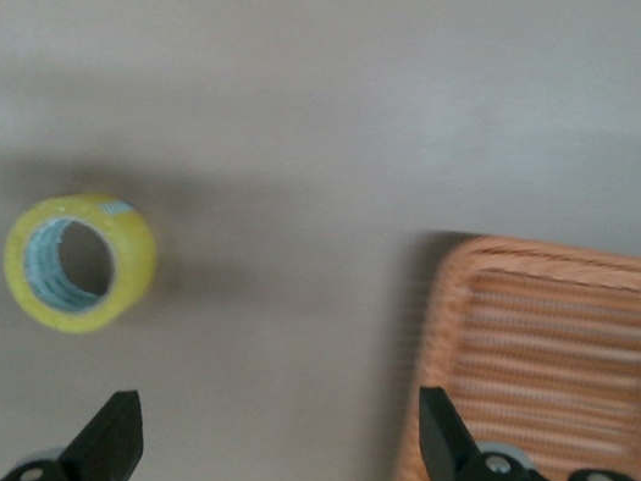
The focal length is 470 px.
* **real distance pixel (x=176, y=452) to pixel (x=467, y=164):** 36.6 cm
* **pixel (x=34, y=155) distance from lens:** 40.0 cm
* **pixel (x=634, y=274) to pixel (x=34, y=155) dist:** 49.8 cm
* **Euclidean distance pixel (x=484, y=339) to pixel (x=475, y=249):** 10.5 cm
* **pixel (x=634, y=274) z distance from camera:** 36.2 cm
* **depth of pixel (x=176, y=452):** 43.8 cm
